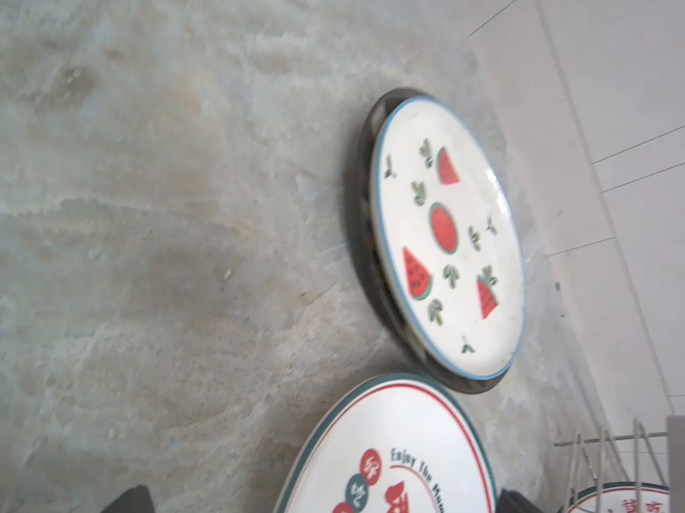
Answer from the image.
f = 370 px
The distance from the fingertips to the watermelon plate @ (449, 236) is 25 cm.
